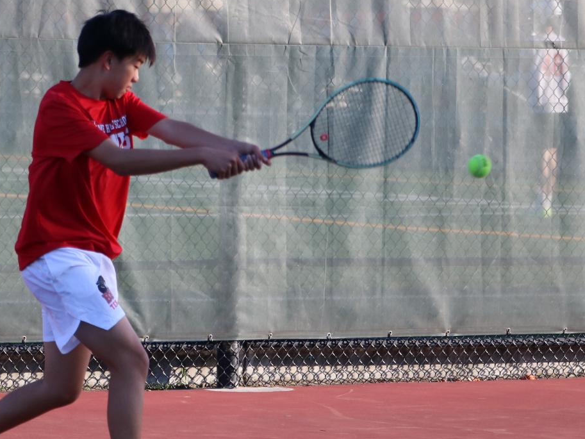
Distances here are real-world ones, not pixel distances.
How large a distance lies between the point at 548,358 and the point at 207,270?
2.51 metres

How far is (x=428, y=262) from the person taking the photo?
17.4 m

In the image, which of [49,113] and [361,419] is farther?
[361,419]

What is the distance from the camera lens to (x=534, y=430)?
48.9 feet

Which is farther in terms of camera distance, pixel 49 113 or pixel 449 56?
pixel 449 56

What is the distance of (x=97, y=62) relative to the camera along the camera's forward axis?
34.8ft

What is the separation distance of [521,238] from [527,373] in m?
0.93

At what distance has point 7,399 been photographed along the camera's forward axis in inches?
428

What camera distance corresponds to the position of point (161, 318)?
16.6 m

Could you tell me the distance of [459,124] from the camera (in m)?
17.5

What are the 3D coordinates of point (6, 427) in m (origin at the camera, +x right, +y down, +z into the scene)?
(-0.93, 0.68, 10.91)

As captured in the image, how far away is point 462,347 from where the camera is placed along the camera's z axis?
707 inches

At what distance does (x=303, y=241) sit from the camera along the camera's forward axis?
1699cm

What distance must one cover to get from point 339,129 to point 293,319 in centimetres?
290

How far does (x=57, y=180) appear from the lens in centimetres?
1051

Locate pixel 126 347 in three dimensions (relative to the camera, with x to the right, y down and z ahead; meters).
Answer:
(-0.51, 0.39, 10.33)

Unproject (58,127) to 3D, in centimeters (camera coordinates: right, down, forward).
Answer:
(-72, -28, 1035)

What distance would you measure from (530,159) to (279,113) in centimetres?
158

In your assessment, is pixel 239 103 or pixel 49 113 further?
pixel 239 103

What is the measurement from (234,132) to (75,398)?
6179mm

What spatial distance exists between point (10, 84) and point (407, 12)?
2301 mm
